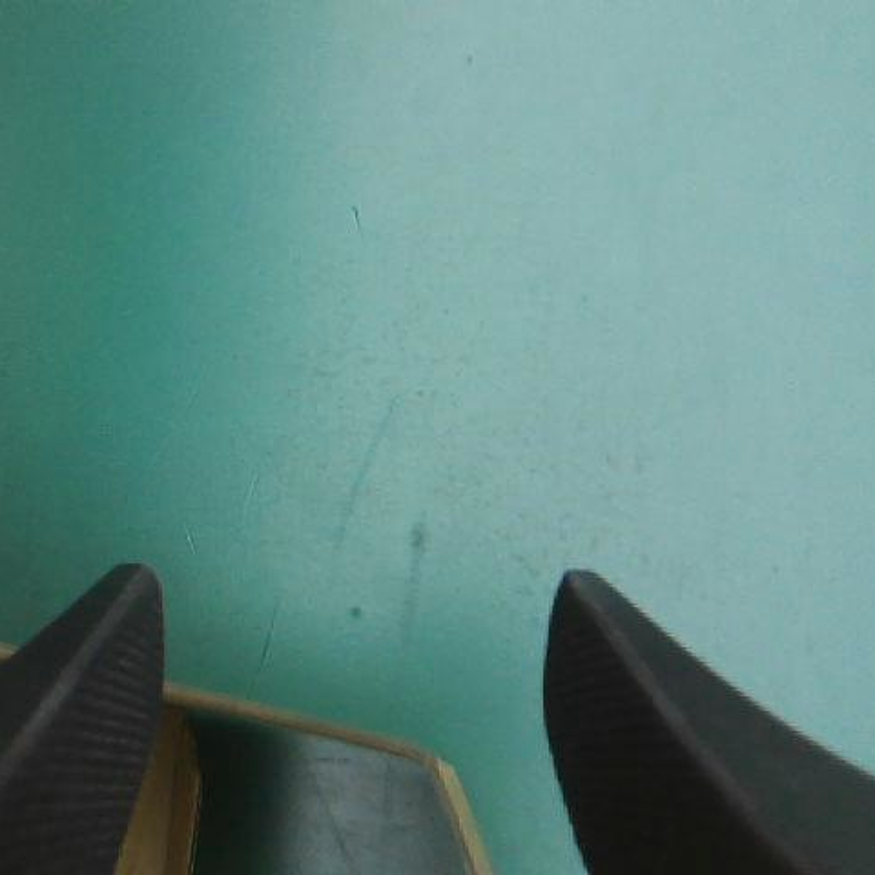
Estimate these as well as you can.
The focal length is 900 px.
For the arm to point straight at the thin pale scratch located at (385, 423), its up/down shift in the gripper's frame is 7.1 centimeters down.
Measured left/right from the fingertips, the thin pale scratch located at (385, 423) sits 1.5 centimeters to the right.
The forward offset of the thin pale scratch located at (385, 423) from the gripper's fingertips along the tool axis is 24.4 centimeters.
